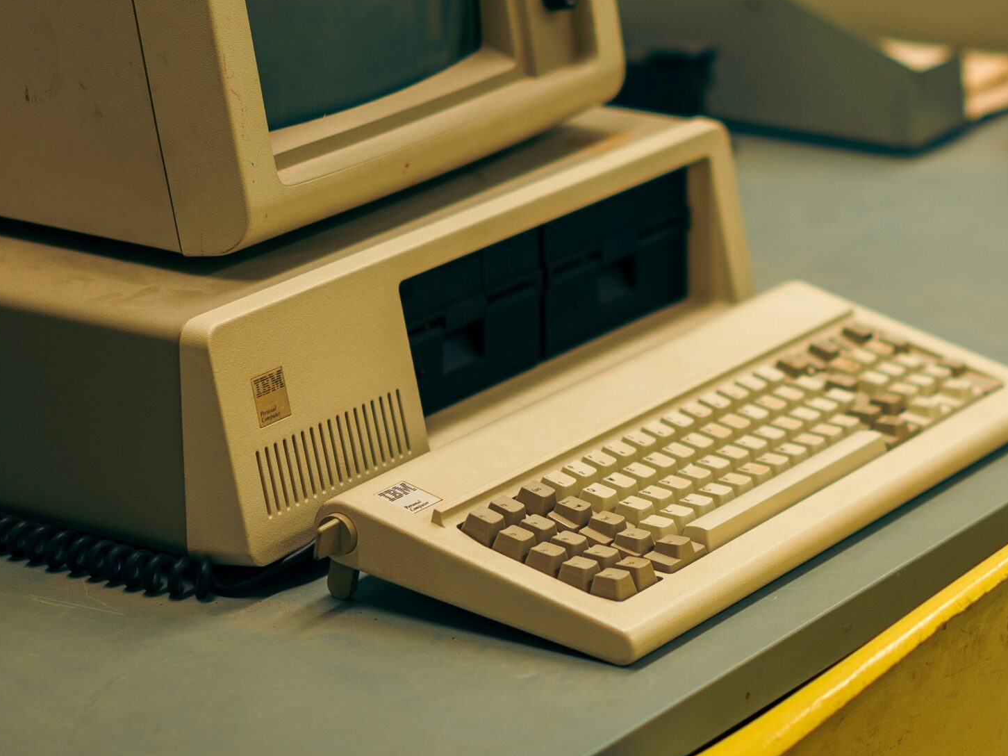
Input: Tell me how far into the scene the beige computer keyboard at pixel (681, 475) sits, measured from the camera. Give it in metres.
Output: About 1.871 metres.
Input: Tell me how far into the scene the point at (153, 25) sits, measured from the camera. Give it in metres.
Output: About 1.820 metres.
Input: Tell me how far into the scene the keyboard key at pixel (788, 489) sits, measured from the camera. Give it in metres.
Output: About 1.867 metres.
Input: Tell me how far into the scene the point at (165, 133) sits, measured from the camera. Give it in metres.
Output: About 1.840 metres.
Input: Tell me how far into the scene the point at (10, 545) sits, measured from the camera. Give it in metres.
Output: About 1.869 metres.
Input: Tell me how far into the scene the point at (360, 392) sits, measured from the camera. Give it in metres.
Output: About 1.861 metres.
